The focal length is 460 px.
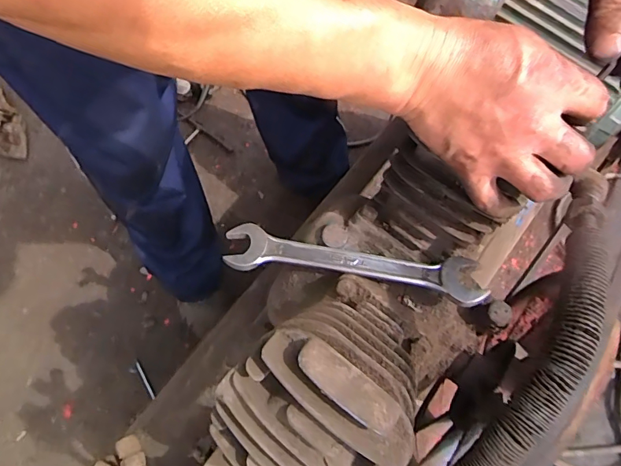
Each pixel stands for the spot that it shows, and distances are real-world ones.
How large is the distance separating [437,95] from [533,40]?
2.32 inches

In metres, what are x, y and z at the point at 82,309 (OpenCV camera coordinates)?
(-0.503, 0.168, 1.014)

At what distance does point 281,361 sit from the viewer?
10.82 inches

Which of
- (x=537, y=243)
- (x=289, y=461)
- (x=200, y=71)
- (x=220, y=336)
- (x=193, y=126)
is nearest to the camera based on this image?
(x=200, y=71)

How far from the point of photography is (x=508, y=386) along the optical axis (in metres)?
0.402

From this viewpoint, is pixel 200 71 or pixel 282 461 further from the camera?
pixel 282 461

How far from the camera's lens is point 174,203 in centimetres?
78.8

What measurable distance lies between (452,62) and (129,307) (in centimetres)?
92.9

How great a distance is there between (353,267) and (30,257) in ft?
3.088

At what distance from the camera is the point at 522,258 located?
102.7 cm

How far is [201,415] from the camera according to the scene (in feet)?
1.944

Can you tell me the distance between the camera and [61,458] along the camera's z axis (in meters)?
0.971

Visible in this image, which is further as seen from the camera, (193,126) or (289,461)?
(193,126)

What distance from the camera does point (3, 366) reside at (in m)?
0.967

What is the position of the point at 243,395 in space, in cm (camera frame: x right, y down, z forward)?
(-4.2, 10.1, 28.5)

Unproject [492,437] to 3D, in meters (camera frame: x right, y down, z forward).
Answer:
(0.099, 0.111, 0.250)

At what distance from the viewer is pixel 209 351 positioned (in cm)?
65.9

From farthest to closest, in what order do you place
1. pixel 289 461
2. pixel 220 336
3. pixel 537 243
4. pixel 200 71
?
pixel 537 243 > pixel 220 336 > pixel 289 461 > pixel 200 71

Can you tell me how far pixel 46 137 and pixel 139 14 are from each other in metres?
1.055

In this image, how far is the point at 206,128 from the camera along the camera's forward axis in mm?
1141

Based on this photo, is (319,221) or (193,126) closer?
(319,221)

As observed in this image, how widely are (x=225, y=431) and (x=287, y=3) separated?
26.9 cm

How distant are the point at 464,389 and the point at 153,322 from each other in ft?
2.454
